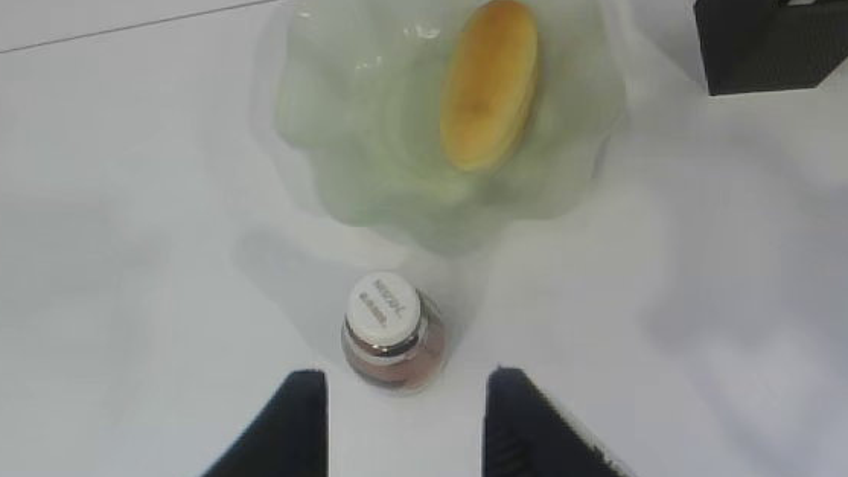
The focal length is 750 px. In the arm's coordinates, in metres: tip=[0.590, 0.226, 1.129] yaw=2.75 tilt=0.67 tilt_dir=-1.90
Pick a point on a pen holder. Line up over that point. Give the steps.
Pen holder: pixel (761, 44)
Going straight down, the gripper lands at: (422, 452)
Error right in the image ≈ 0.202 m
Error up in the image ≈ 0.234 m
Image right, in the arm's axes = (cos(yaw), sin(yaw)) = (cos(2.75), sin(2.75)) = (-0.924, 0.382)
Image up, in the arm's axes = (-sin(yaw), cos(yaw)) = (-0.382, -0.924)
Move = error right × image right + error up × image up = 0.202 × (-0.924, 0.382) + 0.234 × (-0.382, -0.924) = (-0.276, -0.139) m
Goal = tip + move = (0.590, 0.226) + (-0.276, -0.139) = (0.314, 0.087) m
Length of the move = √((-0.276)² + (-0.139)²) = 0.309 m
Lined up before moving (within 0.02 m)? 0.309 ≥ 0.02, so no
